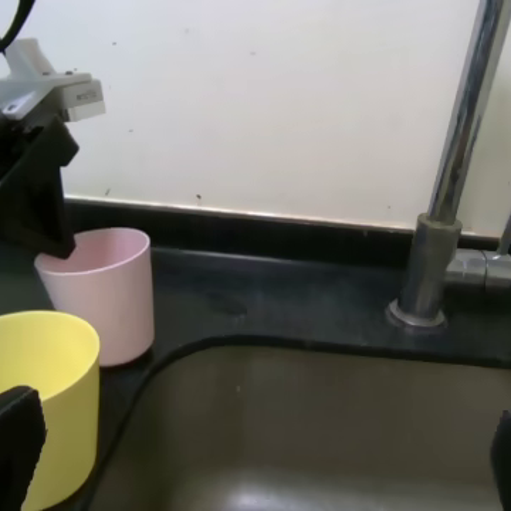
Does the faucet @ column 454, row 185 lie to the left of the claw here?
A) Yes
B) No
B
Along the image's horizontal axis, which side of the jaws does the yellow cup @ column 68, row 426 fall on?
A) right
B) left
B
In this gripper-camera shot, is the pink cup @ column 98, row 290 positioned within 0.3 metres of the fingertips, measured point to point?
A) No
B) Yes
B
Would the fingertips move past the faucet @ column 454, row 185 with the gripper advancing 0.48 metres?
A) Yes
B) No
A
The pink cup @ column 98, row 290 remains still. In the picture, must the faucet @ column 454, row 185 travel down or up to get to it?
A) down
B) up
A
